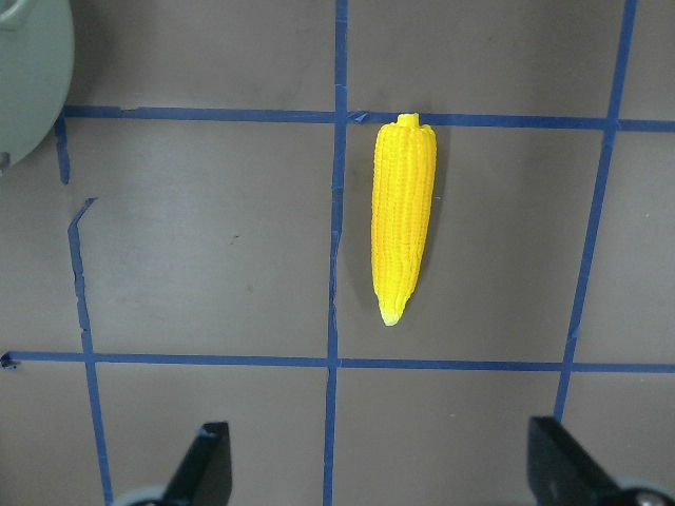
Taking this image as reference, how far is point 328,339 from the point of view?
0.486 metres

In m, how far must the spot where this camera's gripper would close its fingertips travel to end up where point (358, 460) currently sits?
0.403

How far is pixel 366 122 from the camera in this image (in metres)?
0.424

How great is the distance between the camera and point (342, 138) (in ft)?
1.404

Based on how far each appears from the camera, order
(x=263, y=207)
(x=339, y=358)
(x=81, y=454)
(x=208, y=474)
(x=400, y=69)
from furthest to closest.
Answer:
(x=81, y=454) > (x=339, y=358) > (x=263, y=207) > (x=400, y=69) > (x=208, y=474)

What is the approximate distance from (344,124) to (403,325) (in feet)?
0.654

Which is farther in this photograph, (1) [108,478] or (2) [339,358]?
(1) [108,478]

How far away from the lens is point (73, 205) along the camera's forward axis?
44.5 cm

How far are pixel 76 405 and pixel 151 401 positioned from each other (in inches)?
3.10

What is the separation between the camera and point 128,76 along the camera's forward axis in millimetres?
412

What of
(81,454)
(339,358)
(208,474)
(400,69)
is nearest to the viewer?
(208,474)

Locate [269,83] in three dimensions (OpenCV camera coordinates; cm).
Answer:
(-5.9, -14.5, 41.4)

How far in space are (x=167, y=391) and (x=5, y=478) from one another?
219mm

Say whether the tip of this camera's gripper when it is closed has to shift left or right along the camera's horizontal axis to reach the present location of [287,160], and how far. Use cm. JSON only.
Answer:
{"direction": "left", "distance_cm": 5.8}

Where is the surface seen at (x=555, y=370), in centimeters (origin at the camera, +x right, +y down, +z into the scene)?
(22.0, 11.8, 49.7)

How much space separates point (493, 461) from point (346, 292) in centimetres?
25.3

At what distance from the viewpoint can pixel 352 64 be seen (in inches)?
16.15

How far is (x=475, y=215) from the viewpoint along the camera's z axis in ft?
1.473

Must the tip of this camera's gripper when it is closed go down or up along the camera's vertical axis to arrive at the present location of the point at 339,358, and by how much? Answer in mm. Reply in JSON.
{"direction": "down", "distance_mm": 47}

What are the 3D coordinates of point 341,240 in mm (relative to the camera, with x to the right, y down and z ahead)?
(2, -13, 455)

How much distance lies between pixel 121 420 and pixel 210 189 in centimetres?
26.8

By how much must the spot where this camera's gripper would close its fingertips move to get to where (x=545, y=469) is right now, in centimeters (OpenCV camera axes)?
(4.4, 0.1, -2.7)

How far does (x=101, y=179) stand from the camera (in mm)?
438

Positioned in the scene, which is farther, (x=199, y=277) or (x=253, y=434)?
(x=253, y=434)

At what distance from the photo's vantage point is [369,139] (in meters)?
0.428

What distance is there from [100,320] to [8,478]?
0.750 ft

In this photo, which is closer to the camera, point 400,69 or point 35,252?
point 400,69
